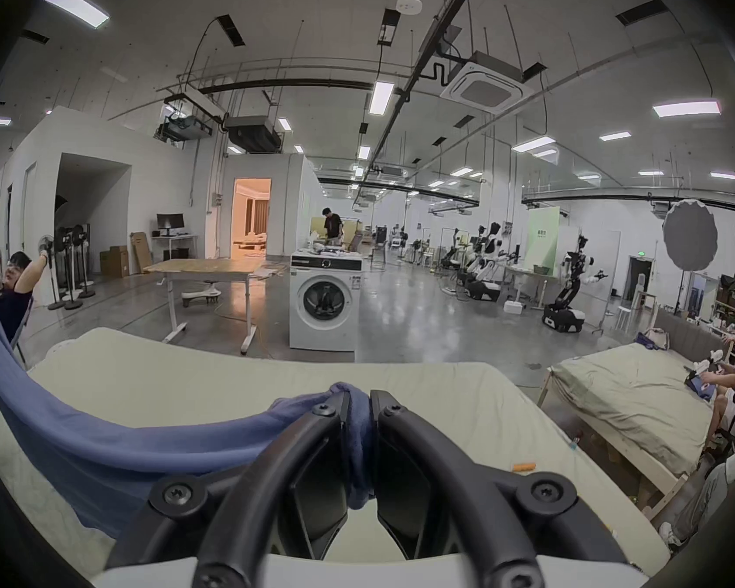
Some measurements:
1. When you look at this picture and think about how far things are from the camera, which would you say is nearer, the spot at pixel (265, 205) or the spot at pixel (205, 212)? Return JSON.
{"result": "spot at pixel (205, 212)"}
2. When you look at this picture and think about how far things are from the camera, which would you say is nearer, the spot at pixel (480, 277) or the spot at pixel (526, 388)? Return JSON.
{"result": "spot at pixel (526, 388)"}
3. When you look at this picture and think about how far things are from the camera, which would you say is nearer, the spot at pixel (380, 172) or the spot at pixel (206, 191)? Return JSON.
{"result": "spot at pixel (206, 191)"}
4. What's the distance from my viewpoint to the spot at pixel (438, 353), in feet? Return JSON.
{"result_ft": 7.6}
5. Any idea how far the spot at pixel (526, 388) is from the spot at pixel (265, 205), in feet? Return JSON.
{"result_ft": 23.3}
